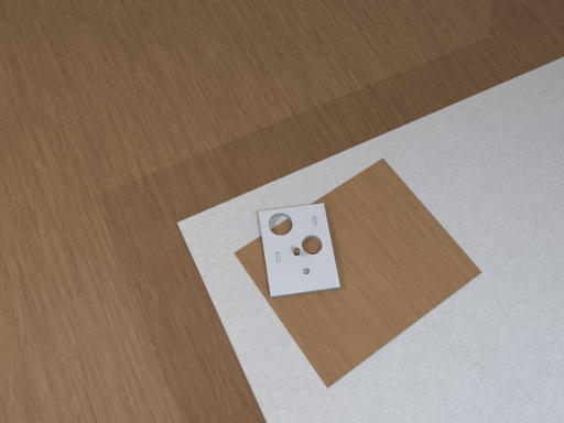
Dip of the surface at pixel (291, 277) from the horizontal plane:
0°
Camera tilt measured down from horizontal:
67°
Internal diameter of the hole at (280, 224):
50mm
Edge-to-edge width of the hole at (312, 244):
42mm
